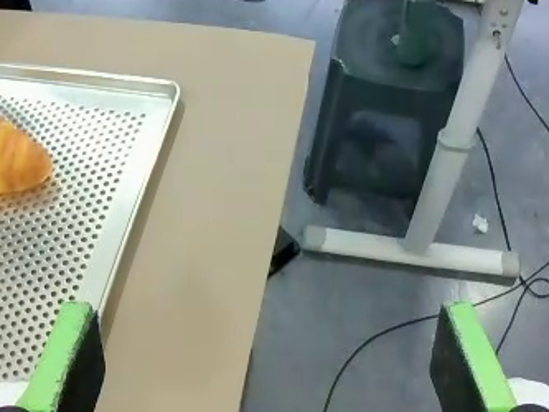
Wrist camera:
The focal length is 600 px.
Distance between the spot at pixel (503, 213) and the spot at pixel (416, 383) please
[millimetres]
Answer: 495 mm.
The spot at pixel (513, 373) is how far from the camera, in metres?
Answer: 1.234 m.
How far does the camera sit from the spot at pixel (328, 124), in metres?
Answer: 1.255 m.
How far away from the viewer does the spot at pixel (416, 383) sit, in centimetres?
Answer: 123.4 cm.
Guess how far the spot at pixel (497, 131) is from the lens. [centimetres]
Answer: 156.3 cm.
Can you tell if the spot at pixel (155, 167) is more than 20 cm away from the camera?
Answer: Yes.
